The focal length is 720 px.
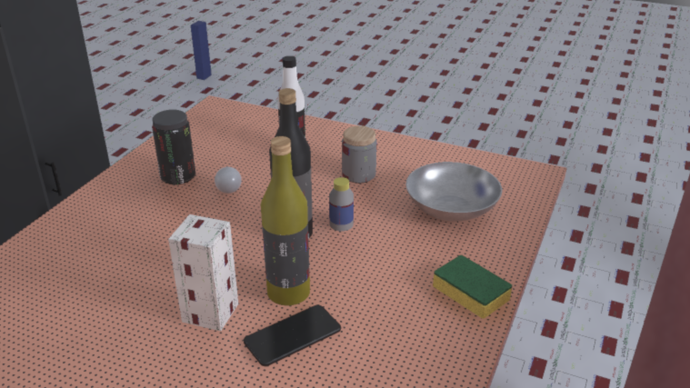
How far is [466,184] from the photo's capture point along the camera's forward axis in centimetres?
152.6

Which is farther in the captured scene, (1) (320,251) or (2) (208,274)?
(1) (320,251)

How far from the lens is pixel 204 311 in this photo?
116.4 centimetres

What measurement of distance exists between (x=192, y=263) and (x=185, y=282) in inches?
1.73

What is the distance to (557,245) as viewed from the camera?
9.351 feet

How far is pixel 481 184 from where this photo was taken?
1510 millimetres

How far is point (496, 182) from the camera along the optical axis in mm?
1474

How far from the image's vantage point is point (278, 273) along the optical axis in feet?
3.92

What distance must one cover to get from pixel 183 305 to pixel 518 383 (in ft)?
4.62

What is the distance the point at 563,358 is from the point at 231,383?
5.097ft

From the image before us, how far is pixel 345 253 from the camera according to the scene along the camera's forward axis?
1.35 metres

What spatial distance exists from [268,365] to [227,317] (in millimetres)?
129

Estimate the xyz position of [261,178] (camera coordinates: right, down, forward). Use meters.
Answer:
(-0.185, -0.034, 1.581)

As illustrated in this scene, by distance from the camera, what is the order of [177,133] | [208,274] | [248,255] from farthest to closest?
[177,133] → [248,255] → [208,274]

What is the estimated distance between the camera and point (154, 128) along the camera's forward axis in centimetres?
149.7

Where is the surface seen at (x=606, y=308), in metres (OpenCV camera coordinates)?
(0.917, 0.402, 2.545)

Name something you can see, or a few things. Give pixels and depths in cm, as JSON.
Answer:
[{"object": "box", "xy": [205, 272], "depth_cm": 111.6}, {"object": "sponge", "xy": [472, 285], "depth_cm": 122.5}, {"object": "jar", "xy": [359, 154], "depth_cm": 151.8}, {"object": "bottle", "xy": [341, 205], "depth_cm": 138.3}]

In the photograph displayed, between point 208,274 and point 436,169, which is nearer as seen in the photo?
point 208,274
